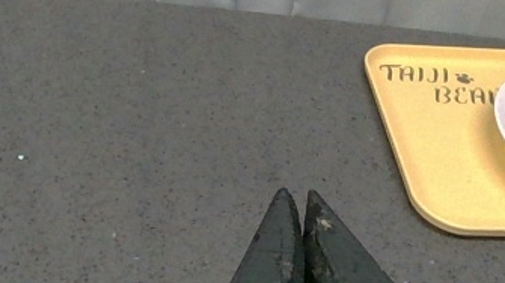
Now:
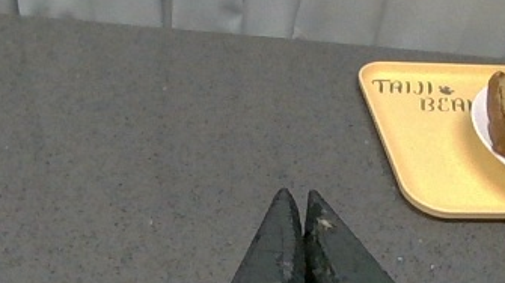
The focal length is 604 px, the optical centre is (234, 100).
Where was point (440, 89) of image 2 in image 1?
[458, 77]
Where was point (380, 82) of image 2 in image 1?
[389, 67]
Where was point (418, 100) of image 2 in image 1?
[432, 89]
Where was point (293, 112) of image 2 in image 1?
[288, 101]
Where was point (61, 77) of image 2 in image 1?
[26, 57]
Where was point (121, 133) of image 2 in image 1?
[88, 124]
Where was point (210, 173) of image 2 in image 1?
[187, 175]
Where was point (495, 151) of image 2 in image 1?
out of view
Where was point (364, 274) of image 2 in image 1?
on the gripper
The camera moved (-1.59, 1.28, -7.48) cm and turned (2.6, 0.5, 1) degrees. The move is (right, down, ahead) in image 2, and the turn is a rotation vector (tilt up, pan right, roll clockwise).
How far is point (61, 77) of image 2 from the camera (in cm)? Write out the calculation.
Same point in image 1: (26, 57)
Lens distortion: small
With the camera's turn undone = (26, 57) rotated by (-2.6, -0.5, -1) degrees = (20, 88)
Disparity in x = 20 - 61 = -41 px
Pixels from centre = 20 - 234 = -214 px
Depth = (focal length * move right - pixels from centre * move ahead) / disparity = (604 * (-1.59) - (-214) * (-7.48)) / (-41) = (-960.36 - 1600.72) / (-41) = -2561.08 / (-41) = 62.5 cm
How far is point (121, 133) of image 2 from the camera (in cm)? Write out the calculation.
Same point in image 1: (88, 124)
Lens distortion: small
With the camera's turn undone = (88, 124) rotated by (-2.6, -0.5, -1) degrees = (83, 154)
Disparity in x = 83 - 121 = -38 px
Pixels from centre = 83 - 234 = -151 px
Depth = (focal length * move right - pixels from centre * move ahead) / disparity = (604 * (-1.59) - (-151) * (-7.48)) / (-38) = (-960.36 - 1129.48) / (-38) = -2089.84 / (-38) = 55.0 cm
